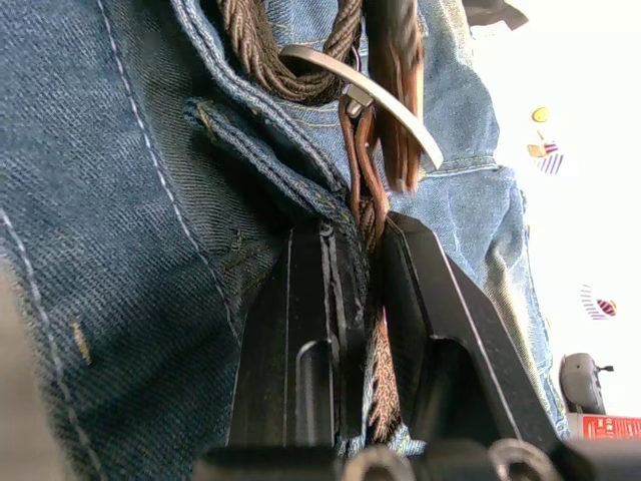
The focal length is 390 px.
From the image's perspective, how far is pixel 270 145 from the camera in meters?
0.090

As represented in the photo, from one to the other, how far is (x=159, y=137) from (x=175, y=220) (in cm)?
2.0

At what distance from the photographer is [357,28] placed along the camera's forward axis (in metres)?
0.087

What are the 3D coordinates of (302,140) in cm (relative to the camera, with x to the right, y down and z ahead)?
(-0.4, -2.1, 8.8)

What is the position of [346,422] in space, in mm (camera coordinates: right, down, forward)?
(4, 33, 70)

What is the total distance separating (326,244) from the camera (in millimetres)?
80

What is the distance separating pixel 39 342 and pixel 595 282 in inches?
24.02

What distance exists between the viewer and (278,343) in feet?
0.198

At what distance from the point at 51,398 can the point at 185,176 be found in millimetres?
51

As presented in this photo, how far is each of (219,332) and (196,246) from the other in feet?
0.066

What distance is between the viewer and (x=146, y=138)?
88 millimetres

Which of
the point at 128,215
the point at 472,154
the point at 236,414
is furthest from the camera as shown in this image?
the point at 472,154

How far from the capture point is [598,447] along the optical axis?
5.2 cm

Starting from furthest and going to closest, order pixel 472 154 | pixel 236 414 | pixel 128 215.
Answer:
pixel 472 154 → pixel 128 215 → pixel 236 414

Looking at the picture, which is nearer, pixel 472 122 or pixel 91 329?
pixel 91 329

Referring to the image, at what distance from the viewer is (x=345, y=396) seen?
0.070m

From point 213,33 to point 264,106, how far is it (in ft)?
0.065

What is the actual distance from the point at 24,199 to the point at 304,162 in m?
0.053

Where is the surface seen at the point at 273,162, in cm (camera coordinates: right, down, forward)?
(-1.1, -1.6, 8.7)

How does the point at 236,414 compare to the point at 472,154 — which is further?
the point at 472,154

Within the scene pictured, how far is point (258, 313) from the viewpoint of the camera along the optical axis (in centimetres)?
6.5

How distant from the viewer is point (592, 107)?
486 millimetres

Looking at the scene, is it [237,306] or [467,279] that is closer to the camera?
[467,279]
